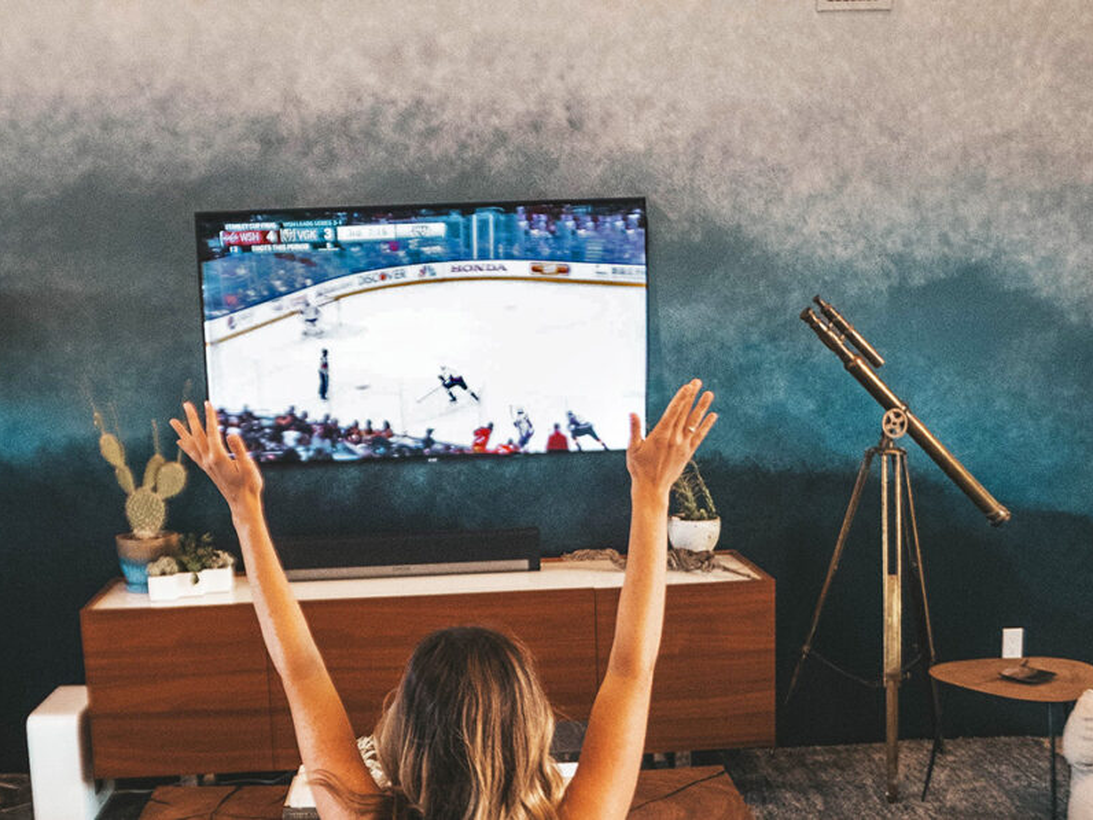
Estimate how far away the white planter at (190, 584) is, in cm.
328.1
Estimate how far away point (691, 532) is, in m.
3.410
